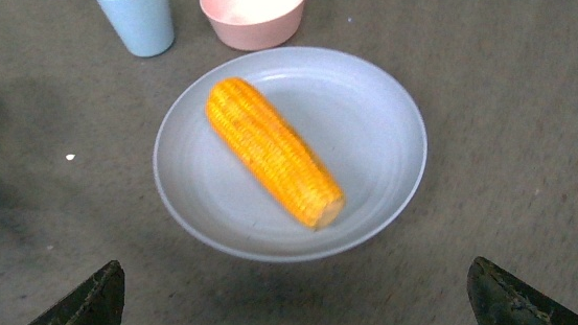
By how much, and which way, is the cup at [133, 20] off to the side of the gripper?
For the cup at [133, 20]: 0.141 meters left.
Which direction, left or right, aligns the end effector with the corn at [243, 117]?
From what I can see, left.
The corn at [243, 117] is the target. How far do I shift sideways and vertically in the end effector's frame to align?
Move 0.023 meters left and 0.057 meters down.
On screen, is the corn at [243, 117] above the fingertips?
Yes.
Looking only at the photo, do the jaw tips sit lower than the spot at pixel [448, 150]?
Yes.
